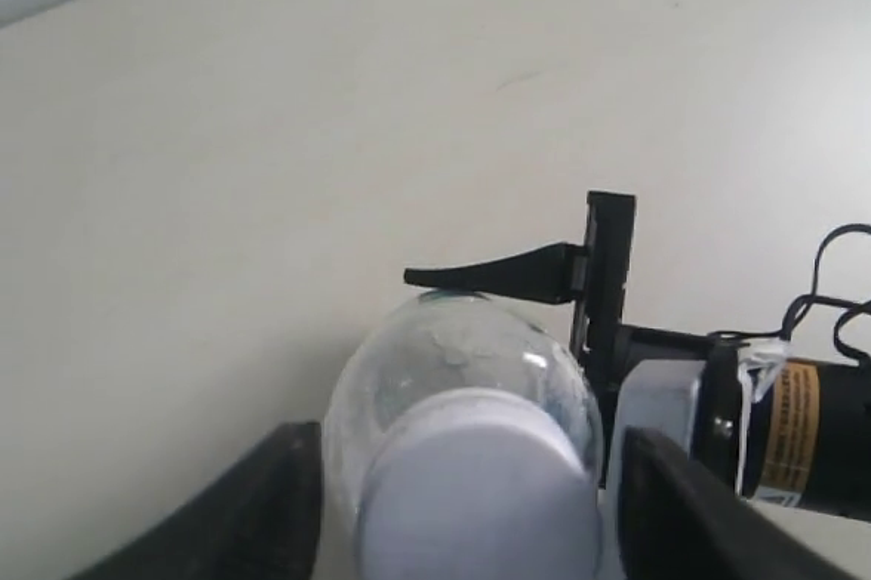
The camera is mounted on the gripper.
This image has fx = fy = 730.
The depth at the cap is 103 mm.
Seen from the wrist camera, the bottle is offset from the fingertips by 3 mm left.
